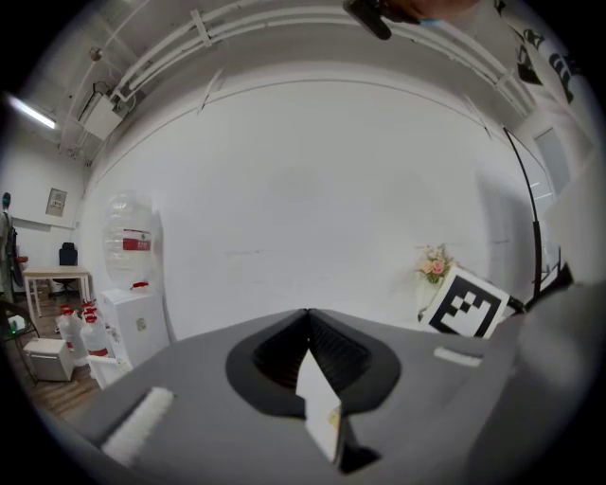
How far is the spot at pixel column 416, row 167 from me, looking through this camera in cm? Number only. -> 52.6
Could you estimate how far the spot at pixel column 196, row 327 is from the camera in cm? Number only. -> 52.1
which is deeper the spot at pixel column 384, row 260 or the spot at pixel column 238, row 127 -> spot at pixel column 238, row 127
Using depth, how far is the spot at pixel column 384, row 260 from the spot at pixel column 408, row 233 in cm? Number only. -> 15.4
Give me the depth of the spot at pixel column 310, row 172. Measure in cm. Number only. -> 55.5
